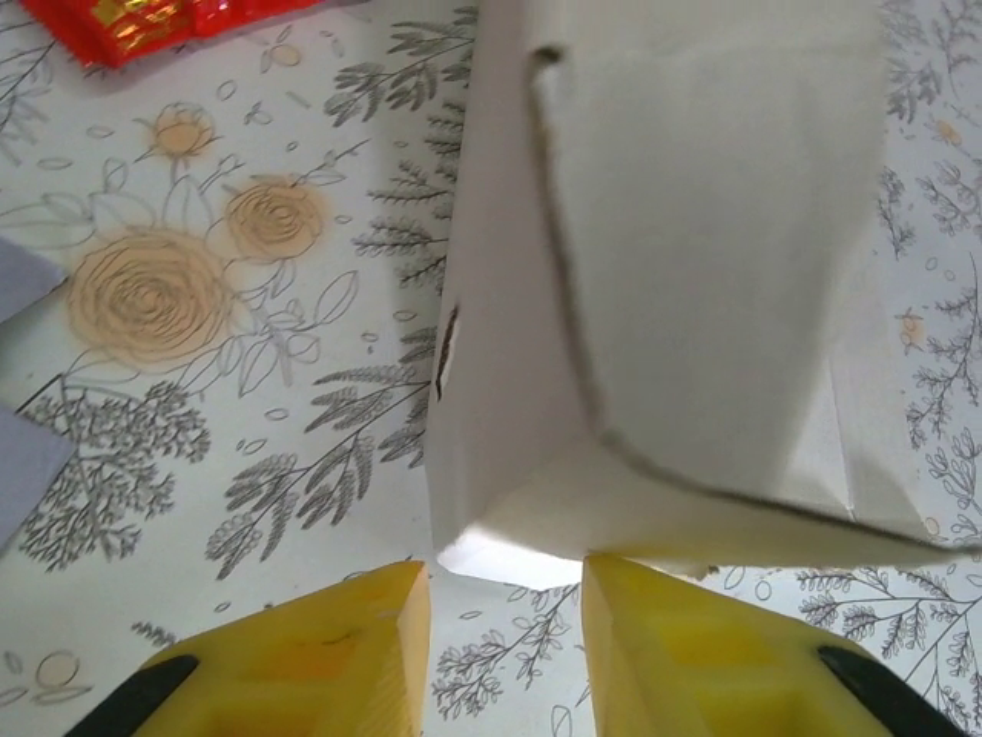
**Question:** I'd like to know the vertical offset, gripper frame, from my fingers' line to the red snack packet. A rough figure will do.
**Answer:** up by 8 cm

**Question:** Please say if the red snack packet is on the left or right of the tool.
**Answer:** left

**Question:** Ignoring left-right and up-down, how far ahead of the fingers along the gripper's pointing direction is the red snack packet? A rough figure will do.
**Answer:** ~12 cm

